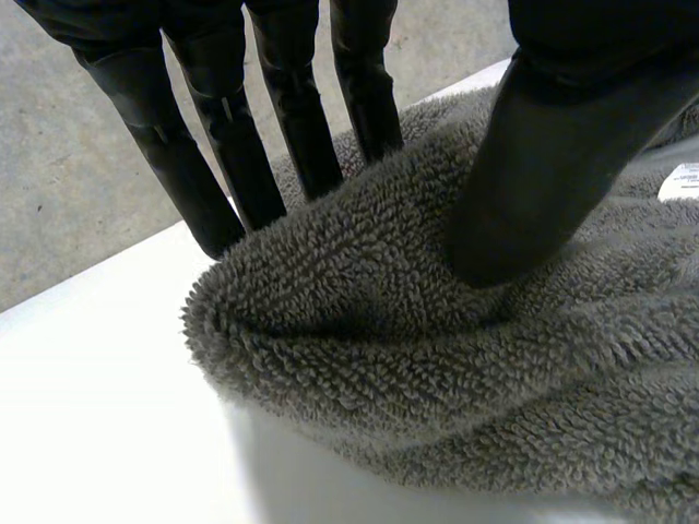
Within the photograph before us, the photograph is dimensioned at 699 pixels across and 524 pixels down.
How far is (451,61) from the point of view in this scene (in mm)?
808

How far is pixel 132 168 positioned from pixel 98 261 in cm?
14.2

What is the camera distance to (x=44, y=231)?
0.574 m

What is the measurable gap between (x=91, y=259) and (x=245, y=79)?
347mm

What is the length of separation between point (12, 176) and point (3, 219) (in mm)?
58

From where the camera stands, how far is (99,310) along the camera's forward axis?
1.488 ft

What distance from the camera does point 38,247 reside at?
0.575 metres

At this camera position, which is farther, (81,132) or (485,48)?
(485,48)

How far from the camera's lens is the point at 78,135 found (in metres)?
0.567

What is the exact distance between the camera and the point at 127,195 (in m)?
0.610

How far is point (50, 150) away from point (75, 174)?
0.040 meters

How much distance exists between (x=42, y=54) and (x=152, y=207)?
0.225m

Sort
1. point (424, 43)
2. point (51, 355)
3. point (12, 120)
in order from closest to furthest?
point (51, 355) < point (12, 120) < point (424, 43)

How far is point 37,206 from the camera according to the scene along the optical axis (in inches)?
22.21

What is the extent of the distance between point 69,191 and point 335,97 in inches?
16.76

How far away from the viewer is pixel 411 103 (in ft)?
2.588

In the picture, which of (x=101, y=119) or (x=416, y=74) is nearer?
(x=101, y=119)

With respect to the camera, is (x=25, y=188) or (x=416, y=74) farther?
(x=416, y=74)

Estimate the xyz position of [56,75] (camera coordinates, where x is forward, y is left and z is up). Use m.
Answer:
(0.541, 0.375, 0.242)

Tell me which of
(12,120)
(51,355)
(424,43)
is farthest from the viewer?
(424,43)

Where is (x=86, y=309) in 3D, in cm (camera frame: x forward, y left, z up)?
(46.6, 28.9, -4.8)

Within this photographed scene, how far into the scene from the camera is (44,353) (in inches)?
16.05

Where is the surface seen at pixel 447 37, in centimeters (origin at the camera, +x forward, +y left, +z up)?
(79.1, -18.0, 42.4)
